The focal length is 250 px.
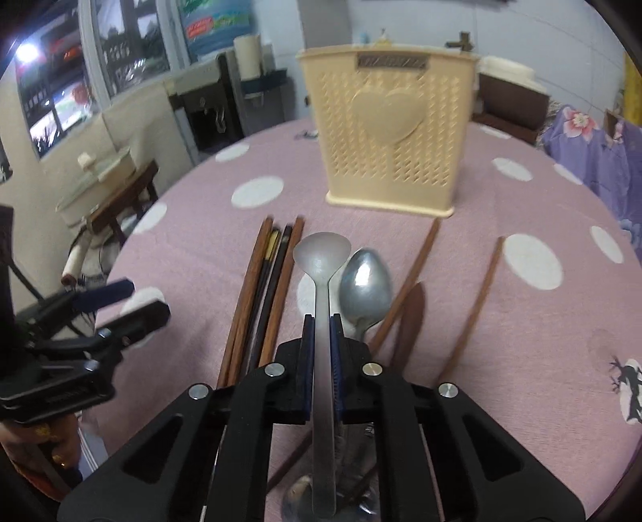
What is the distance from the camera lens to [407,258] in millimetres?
192

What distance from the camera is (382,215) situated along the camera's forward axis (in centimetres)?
23.3

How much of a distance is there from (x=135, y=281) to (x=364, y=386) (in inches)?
10.52

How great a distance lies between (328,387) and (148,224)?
1.122 feet

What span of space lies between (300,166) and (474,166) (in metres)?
0.249

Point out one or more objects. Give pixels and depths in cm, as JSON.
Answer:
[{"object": "flat metal spoon", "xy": [321, 257], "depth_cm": 16.4}, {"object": "tabletop", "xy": [522, 321], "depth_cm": 13.4}, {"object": "cream holder", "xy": [391, 137], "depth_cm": 17.9}]

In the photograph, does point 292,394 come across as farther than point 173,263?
No

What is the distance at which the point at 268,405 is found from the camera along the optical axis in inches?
2.56

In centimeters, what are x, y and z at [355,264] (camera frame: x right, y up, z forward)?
(2.4, -0.3, 17.1)

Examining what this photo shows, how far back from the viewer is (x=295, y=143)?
39.9 cm

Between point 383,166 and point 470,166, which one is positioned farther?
point 470,166

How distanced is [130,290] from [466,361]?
0.850ft

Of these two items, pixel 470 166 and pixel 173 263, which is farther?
pixel 470 166

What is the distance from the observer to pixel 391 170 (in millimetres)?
206

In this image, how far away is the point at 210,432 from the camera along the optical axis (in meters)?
0.055

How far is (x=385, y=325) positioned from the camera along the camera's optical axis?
14.7cm

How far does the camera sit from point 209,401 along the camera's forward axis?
0.061 meters

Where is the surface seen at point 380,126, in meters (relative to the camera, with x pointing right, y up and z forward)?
(0.048, 0.107, 0.176)
